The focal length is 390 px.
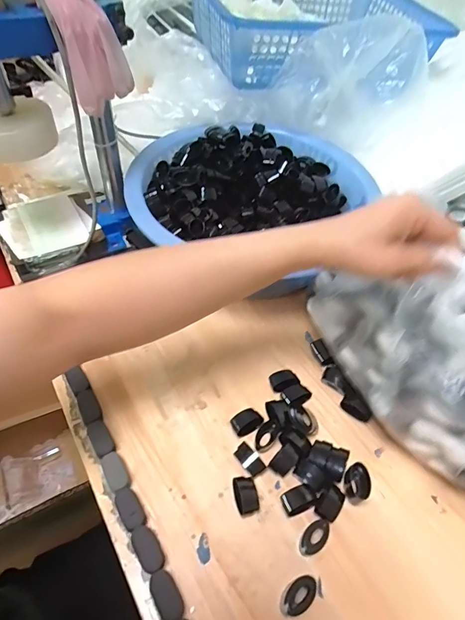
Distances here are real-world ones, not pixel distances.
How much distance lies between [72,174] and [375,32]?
510 millimetres

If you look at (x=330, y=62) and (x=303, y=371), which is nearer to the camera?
(x=303, y=371)

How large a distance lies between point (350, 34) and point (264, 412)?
0.522 metres

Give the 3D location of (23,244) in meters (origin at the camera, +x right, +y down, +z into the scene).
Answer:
(-0.288, -0.091, 0.539)

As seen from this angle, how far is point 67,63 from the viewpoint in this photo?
445 millimetres

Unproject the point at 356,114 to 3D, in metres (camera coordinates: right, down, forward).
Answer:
(0.193, -0.304, 0.608)

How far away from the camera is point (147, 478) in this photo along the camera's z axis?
38.4cm

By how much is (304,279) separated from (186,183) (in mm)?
220

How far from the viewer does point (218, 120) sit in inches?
25.60

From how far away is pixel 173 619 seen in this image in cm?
30.4

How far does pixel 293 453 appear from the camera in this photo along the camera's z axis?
39.2 centimetres

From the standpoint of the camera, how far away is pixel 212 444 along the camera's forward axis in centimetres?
41.2

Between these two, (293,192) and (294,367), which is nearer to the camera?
(294,367)

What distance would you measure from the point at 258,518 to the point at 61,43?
0.531 metres

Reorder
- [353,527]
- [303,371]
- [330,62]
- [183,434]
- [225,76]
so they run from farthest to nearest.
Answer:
[225,76]
[330,62]
[303,371]
[183,434]
[353,527]

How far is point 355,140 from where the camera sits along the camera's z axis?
2.065 ft

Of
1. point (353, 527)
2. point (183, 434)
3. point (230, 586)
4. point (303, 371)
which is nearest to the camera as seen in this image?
point (230, 586)

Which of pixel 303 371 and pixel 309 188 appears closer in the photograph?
pixel 303 371

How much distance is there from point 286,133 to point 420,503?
0.573 meters

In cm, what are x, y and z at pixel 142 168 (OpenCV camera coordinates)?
(-13.0, -20.3, 56.2)

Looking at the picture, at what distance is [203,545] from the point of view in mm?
351

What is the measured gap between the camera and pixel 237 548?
350mm

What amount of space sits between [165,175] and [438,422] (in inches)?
18.56
